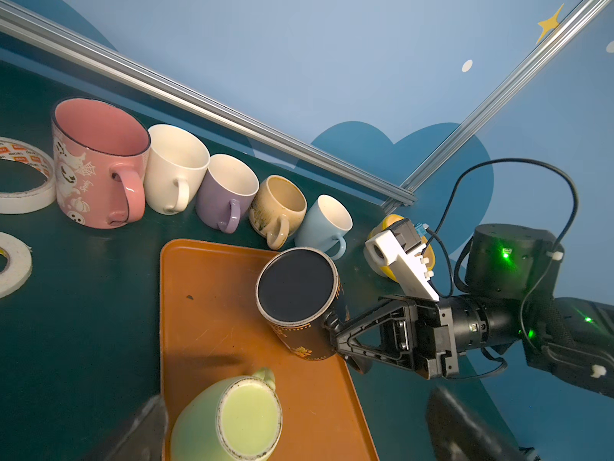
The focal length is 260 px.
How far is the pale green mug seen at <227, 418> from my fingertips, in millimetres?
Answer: 130 mm.
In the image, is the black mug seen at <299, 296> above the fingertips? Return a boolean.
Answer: True.
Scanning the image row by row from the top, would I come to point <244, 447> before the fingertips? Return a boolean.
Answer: False.
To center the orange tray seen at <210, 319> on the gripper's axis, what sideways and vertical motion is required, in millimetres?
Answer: Left: 110 mm; down: 139 mm.
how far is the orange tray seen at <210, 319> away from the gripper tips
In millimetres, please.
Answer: 267 mm.
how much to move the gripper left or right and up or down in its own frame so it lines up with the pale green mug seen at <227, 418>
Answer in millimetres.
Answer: Left: 51 mm; down: 105 mm.
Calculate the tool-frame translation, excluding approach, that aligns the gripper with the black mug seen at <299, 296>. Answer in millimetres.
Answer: Right: 4 mm; down: 81 mm.
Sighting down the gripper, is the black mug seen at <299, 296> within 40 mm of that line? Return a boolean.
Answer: False
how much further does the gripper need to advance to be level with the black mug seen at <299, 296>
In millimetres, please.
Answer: 167 mm.
